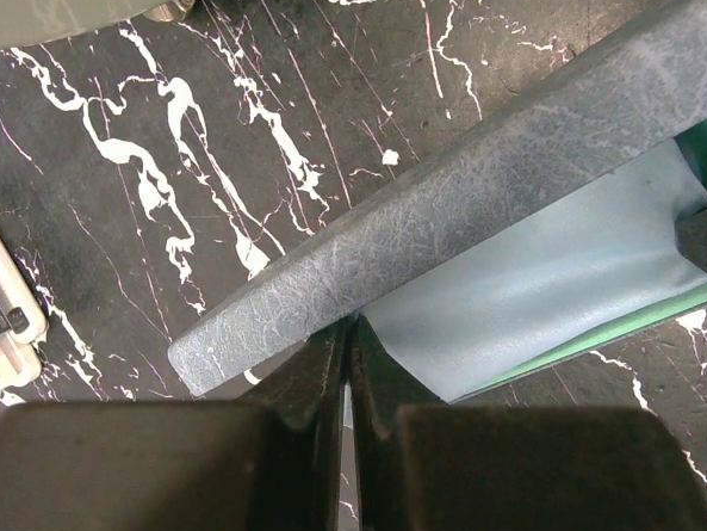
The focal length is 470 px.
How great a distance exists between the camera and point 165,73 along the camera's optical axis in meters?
0.21

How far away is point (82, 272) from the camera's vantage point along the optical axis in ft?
0.86

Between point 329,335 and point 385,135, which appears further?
point 385,135

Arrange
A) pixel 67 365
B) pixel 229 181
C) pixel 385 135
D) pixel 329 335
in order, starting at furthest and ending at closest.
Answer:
pixel 67 365 > pixel 229 181 > pixel 385 135 > pixel 329 335

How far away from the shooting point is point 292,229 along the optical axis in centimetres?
20.4

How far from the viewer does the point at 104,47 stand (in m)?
0.21

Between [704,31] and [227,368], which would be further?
[227,368]

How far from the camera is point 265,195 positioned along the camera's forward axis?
20.4 centimetres

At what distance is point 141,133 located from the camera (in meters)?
0.22

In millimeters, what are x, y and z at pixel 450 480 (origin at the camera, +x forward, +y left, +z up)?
(31, -6, -14)

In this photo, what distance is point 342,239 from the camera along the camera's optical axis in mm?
101

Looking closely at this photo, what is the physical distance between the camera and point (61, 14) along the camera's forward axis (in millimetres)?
135

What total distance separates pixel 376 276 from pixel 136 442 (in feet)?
0.24

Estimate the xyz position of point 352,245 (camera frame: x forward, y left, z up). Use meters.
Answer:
(0.101, 0.000, 0.004)

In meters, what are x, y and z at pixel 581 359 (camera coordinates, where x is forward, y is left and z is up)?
(0.174, -0.085, -0.035)

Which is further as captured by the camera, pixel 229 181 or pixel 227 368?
pixel 229 181

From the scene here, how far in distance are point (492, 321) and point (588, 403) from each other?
6.9 centimetres

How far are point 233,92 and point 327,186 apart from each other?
0.06 meters

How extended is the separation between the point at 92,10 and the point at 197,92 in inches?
2.50

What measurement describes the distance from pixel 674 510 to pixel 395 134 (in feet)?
0.53

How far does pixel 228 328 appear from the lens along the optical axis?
0.12 metres

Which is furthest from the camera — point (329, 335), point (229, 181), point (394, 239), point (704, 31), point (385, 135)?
point (229, 181)

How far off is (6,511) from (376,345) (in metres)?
0.09
